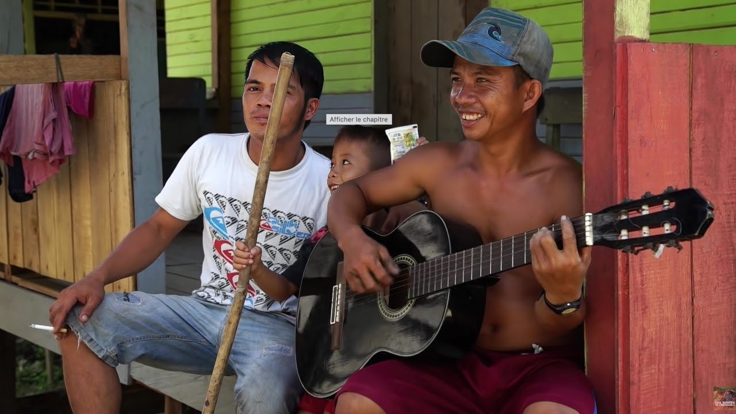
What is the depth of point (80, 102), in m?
4.039
